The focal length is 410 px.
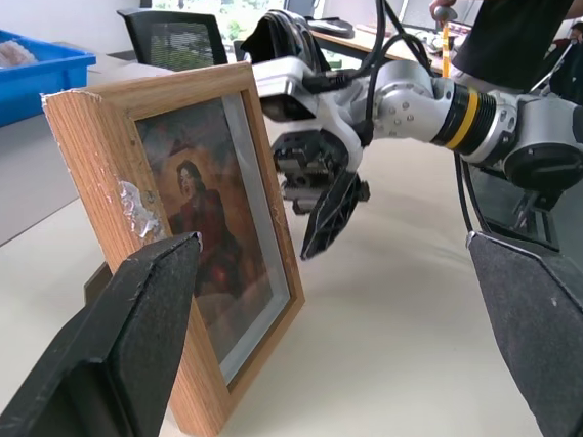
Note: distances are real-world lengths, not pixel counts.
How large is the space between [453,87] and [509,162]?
0.082 meters

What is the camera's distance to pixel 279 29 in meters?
0.276

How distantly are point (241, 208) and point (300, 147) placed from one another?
72 mm

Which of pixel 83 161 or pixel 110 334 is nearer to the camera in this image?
pixel 110 334

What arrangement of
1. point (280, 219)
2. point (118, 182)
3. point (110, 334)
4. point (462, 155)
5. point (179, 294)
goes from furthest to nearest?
point (462, 155) > point (280, 219) > point (118, 182) > point (179, 294) > point (110, 334)

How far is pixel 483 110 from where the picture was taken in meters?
0.328

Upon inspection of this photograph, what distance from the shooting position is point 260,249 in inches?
9.47

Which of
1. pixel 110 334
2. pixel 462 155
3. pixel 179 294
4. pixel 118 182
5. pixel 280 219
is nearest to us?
pixel 110 334

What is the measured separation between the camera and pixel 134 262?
7.7 cm

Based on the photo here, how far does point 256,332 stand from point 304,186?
112 millimetres

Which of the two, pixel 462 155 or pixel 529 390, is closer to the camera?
pixel 529 390

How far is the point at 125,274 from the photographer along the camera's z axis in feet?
0.241

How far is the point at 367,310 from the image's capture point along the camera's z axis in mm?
289

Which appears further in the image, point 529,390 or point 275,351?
point 275,351

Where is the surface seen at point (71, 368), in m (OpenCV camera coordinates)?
(-0.031, 0.021, 0.057)

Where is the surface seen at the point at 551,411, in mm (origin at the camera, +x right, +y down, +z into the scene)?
(45, 34, 67)

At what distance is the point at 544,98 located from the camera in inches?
13.12

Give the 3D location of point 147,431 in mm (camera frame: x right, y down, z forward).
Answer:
(-25, 37, 70)

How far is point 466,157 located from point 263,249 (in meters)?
0.215

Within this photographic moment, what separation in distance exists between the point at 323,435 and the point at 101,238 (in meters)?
0.148

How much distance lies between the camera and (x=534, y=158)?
32.5 centimetres

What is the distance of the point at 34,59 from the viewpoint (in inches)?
20.14

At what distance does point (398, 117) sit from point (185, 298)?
272 mm
